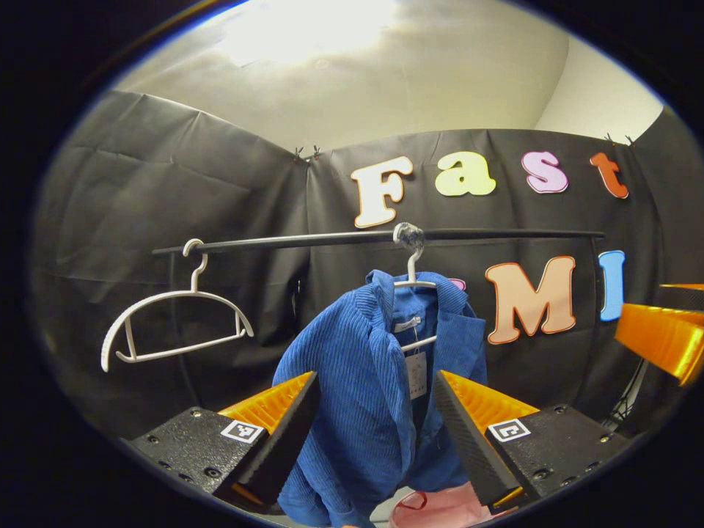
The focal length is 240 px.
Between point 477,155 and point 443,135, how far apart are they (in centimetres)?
20.7

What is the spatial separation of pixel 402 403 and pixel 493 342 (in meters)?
0.599

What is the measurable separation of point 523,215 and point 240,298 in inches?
38.68

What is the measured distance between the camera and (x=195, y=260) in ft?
1.818

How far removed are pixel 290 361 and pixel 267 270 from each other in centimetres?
71.2

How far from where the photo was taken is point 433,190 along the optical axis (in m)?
0.787

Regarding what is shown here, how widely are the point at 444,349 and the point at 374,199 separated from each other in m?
0.758

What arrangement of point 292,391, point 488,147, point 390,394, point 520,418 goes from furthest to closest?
point 488,147, point 390,394, point 292,391, point 520,418

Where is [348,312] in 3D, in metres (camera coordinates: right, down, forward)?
(-0.003, 0.048, 0.203)

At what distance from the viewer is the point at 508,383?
559 mm

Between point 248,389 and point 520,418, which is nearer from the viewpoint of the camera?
point 520,418

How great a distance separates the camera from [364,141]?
43.40 inches

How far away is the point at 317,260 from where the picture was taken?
975 millimetres

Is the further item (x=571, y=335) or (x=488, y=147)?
(x=488, y=147)

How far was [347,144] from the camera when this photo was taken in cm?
112.6

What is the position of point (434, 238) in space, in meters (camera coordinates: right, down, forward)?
(0.110, -0.039, 0.300)

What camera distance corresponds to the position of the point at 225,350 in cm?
59.1

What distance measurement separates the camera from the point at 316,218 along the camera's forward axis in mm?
1034

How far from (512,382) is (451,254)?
1.816 feet

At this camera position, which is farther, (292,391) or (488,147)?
(488,147)

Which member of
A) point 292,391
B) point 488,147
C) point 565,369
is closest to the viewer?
point 292,391

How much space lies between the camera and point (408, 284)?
0.280 meters

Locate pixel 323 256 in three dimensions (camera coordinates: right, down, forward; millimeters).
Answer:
(-117, -36, 963)
